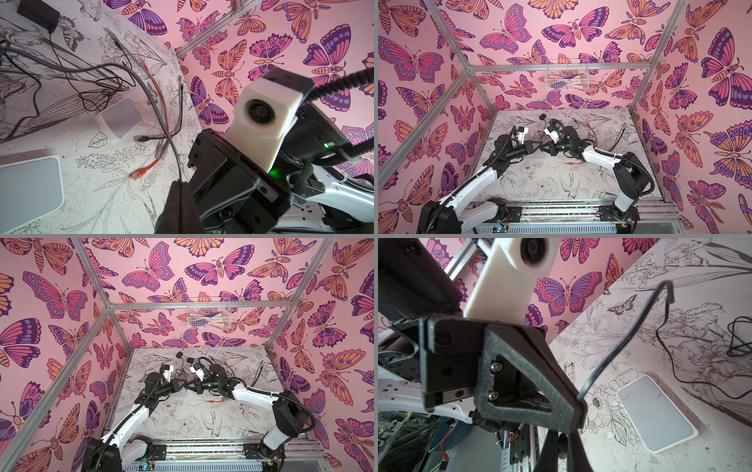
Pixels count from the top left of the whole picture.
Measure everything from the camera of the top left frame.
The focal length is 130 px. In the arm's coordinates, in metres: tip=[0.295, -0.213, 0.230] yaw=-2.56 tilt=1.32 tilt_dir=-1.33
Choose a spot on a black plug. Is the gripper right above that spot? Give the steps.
Black plug: at (139, 138)
Spot straight below the gripper: (58, 211)
Error right in the image ≈ 0.105 m
Error up in the image ≈ 0.157 m
Image right, in the arm's axes = (cos(yaw), sin(yaw)) = (cos(-2.56), sin(-2.56)) = (-0.836, -0.549)
Image up, in the arm's axes = (-sin(yaw), cos(yaw)) = (0.549, -0.836)
Move = error right × image right + error up × image up = 0.105 × (-0.836, -0.549) + 0.157 × (0.549, -0.836) = (-0.002, -0.189) m
Target = tip + move = (0.295, -0.213) + (-0.002, -0.189) = (0.293, -0.402) m
Length of the move = √((-0.002)² + (-0.189)²) = 0.189 m
Lined up (within 0.02 m)? 0.189 ≥ 0.02, so no
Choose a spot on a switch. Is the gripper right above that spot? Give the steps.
Switch: at (28, 190)
Spot straight below the gripper: (58, 211)
Error right in the image ≈ -0.048 m
Error up in the image ≈ 0.017 m
Image right, in the arm's axes = (cos(yaw), sin(yaw)) = (cos(-2.56), sin(-2.56)) = (-0.836, -0.549)
Image up, in the arm's axes = (-sin(yaw), cos(yaw)) = (0.549, -0.836)
Move = error right × image right + error up × image up = -0.048 × (-0.836, -0.549) + 0.017 × (0.549, -0.836) = (0.049, 0.012) m
Target = tip + move = (0.295, -0.213) + (0.049, 0.012) = (0.344, -0.201) m
Length of the move = √(0.049² + 0.012²) = 0.050 m
Lined up (within 0.02 m)? 0.050 ≥ 0.02, so no
